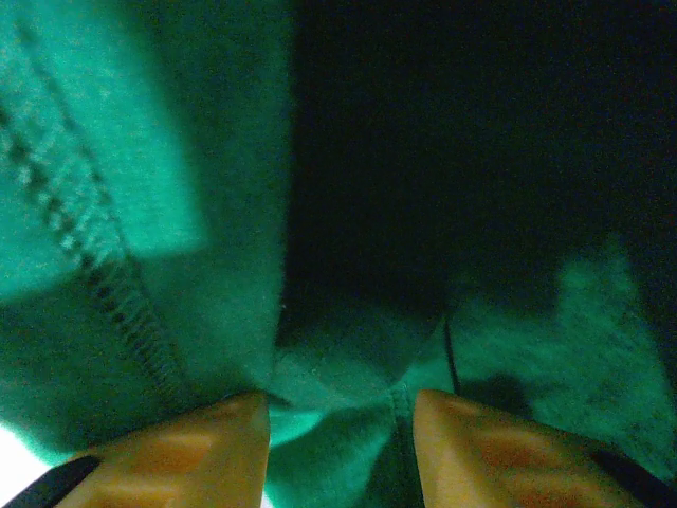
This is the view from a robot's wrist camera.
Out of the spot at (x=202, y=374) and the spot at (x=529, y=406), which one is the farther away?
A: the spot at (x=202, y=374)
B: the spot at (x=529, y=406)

B

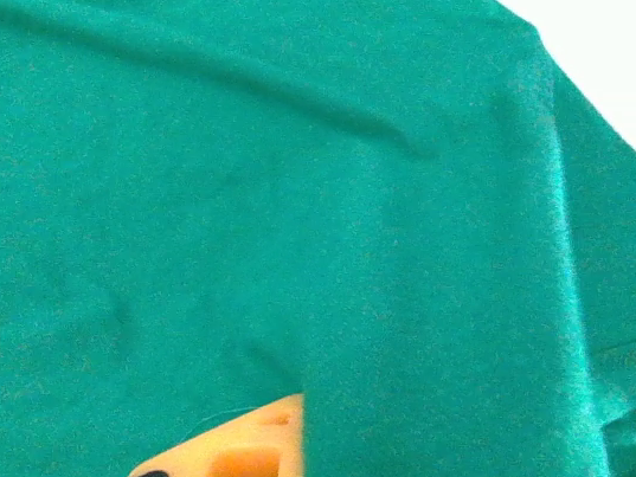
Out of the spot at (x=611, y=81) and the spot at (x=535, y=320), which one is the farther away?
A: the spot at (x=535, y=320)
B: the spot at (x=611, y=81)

B

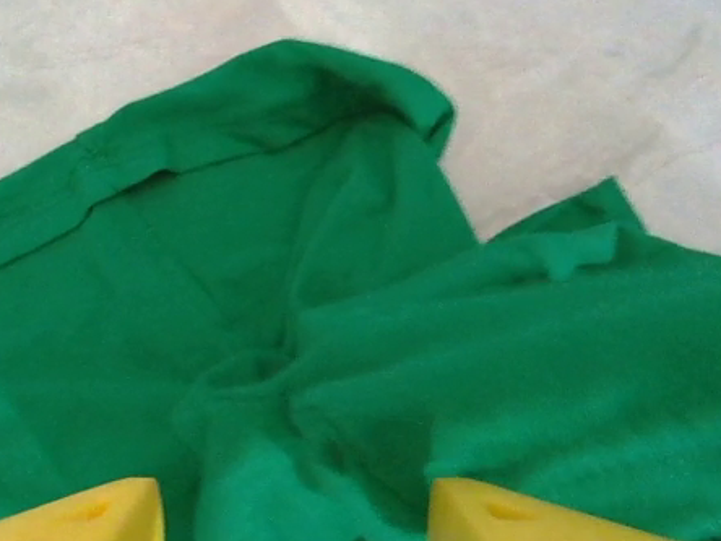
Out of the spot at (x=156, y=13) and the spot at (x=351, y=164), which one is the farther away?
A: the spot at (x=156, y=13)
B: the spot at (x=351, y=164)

A

